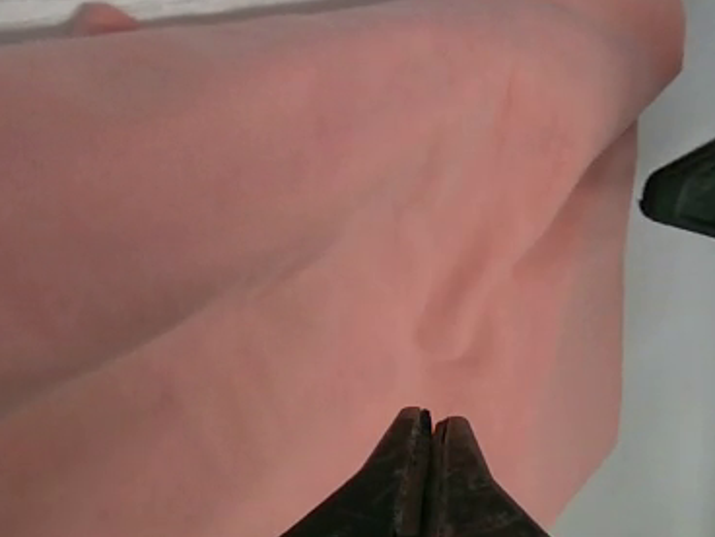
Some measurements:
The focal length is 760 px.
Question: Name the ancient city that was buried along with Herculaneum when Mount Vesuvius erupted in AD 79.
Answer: The city of Pompeii was buried along with Herculaneum.

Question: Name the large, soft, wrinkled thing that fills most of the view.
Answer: A pink cloth

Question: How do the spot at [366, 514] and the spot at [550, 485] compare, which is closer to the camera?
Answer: spot at [366, 514]

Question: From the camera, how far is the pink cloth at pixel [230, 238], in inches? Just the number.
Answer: 6.1

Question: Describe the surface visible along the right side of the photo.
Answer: A plain, pale grey surface

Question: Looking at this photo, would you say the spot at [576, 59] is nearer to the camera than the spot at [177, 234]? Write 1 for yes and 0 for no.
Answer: 0

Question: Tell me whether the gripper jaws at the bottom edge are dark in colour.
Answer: Yes, the gripper jaws at the bottom are dark.

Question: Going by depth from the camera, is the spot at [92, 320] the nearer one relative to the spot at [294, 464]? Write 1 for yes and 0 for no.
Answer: 1

